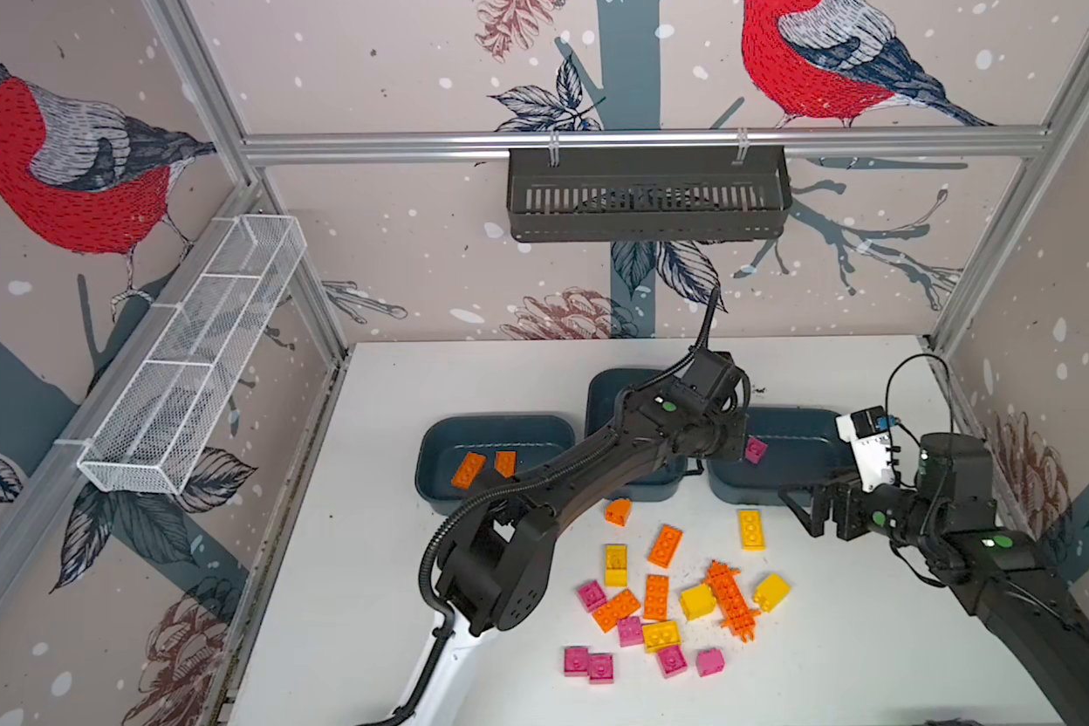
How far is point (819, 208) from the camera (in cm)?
107.4
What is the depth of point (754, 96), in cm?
94.1
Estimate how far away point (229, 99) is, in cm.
90.9
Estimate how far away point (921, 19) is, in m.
0.87
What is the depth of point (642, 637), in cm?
86.1
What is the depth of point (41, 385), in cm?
64.8
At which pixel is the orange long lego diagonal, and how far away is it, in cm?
(624, 604), 89.7 cm
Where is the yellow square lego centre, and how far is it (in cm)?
(697, 602), 88.4 cm
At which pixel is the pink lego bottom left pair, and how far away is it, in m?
(602, 667), 0.849 m
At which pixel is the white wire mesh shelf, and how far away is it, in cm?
(149, 439), 71.3 cm
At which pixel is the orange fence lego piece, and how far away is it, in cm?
(740, 615), 88.1 cm
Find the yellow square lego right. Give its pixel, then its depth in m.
(770, 595), 0.896 m
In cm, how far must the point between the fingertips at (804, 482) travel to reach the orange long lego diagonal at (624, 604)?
30.4
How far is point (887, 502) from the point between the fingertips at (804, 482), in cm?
13.0
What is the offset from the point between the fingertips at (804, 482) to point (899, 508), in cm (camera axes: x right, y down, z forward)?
6.1, 1.0, -13.2
